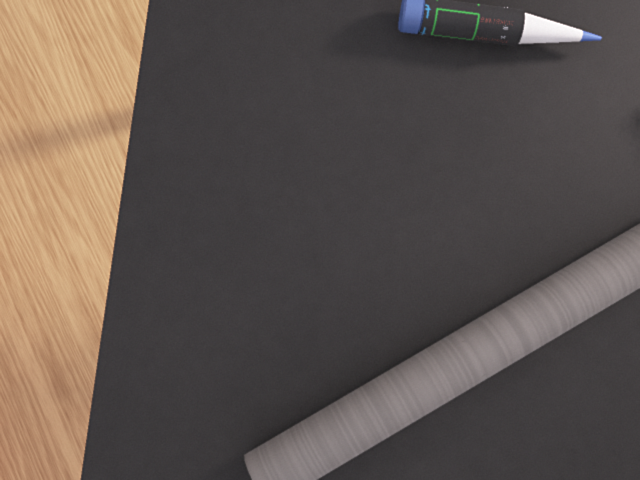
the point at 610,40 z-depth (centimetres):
32.8
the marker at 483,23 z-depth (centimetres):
30.9
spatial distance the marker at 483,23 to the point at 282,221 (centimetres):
13.1
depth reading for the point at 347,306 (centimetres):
31.2
